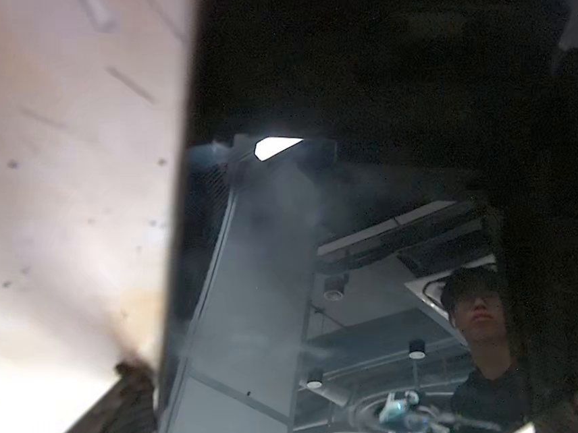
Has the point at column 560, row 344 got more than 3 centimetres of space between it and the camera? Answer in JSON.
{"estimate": true}

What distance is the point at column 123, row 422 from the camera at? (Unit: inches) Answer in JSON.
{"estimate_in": 4}

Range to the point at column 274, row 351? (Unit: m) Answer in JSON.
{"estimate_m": 0.09}

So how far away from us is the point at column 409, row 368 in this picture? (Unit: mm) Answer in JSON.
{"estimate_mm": 91}

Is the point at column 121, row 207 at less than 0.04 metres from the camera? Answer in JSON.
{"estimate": false}

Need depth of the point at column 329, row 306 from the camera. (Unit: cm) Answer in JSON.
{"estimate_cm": 8}

